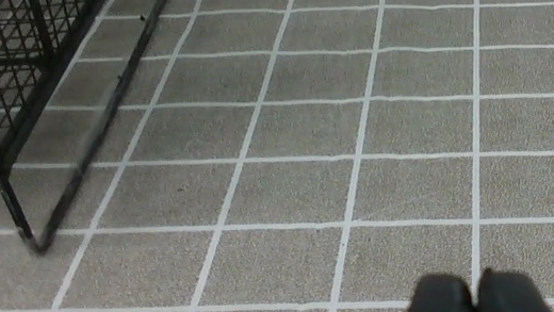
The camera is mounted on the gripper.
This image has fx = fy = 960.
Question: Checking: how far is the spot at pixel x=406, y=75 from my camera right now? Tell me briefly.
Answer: Around 42.6 centimetres.

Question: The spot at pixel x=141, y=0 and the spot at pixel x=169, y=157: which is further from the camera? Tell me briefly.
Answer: The farther one is the spot at pixel x=141, y=0.

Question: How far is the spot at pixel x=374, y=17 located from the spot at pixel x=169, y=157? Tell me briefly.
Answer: roughly 12.8 centimetres

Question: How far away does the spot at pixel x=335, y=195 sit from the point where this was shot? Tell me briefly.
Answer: Somewhere near 37.0 centimetres.

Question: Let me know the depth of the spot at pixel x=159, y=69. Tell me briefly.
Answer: Close to 46.4 centimetres.

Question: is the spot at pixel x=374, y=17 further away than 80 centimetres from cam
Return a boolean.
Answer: False

